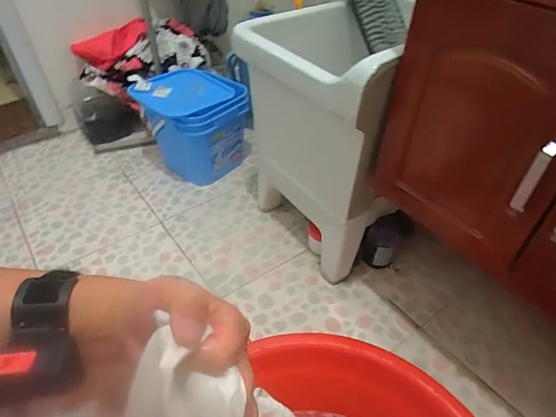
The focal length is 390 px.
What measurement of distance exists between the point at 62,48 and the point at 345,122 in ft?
3.67

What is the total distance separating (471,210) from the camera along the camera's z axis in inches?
23.13

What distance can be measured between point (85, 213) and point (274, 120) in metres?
0.63

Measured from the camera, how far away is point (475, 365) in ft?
2.48

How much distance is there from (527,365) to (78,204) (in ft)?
3.85

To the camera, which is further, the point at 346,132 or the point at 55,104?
the point at 55,104

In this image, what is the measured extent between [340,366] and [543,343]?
1.601 feet

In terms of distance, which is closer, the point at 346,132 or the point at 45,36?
the point at 346,132

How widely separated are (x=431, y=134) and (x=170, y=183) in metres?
0.85

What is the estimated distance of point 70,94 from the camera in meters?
1.34

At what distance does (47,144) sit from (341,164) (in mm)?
1162

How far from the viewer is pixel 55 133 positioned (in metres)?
1.39

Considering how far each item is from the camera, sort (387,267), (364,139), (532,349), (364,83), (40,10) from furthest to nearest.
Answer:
1. (40,10)
2. (387,267)
3. (532,349)
4. (364,139)
5. (364,83)

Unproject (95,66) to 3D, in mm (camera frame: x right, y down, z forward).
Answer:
(-614, -477, 1290)

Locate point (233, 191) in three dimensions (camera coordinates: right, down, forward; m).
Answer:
(-0.135, -0.050, 1.161)

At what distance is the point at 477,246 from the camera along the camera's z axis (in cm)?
62.0

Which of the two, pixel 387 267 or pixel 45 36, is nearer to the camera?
pixel 387 267

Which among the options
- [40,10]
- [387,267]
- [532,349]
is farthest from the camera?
[40,10]

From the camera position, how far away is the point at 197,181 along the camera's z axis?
4.042 feet

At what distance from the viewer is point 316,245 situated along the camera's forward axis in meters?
0.98

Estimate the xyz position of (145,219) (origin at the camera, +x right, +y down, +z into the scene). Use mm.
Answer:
(-372, 31, 1084)

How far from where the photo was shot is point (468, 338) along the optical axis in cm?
82.5

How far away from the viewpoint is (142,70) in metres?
1.26
